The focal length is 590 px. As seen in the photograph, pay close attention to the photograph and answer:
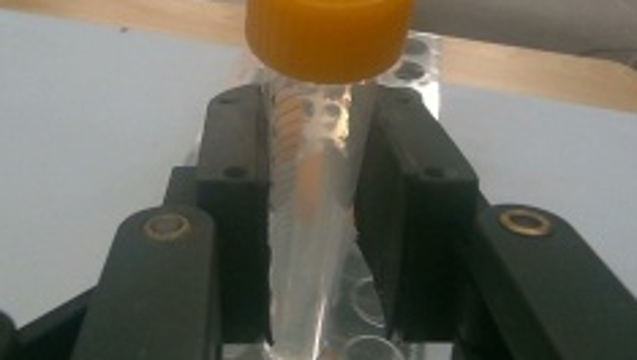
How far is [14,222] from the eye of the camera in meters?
0.304

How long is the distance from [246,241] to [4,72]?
396 millimetres

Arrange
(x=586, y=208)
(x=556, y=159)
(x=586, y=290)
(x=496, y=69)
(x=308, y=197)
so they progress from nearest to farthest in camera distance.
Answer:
(x=586, y=290)
(x=308, y=197)
(x=586, y=208)
(x=556, y=159)
(x=496, y=69)

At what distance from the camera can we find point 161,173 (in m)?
0.338

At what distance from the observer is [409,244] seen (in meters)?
0.080

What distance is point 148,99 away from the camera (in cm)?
38.8

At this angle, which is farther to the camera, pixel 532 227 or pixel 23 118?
pixel 23 118

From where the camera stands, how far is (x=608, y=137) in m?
0.392

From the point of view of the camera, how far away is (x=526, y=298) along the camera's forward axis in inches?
2.48

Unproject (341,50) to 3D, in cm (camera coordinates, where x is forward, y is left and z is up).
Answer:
(6.3, -0.2, 1.4)

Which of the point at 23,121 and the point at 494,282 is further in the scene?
the point at 23,121

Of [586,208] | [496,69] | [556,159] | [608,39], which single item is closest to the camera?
[586,208]

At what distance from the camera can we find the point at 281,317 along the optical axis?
0.383 feet

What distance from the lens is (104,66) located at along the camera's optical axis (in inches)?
16.24

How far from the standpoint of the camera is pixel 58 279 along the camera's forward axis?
0.923ft

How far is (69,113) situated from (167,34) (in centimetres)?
14.0

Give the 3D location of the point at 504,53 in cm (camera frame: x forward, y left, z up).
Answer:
(49.5, -15.2, 10.5)

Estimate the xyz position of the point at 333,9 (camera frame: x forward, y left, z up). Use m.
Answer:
(0.059, -0.001, 0.017)

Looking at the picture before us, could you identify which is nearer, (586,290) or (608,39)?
(586,290)

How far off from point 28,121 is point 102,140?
5.4 cm

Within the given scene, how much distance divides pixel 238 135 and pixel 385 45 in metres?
0.028

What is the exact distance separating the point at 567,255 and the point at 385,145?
0.088 feet
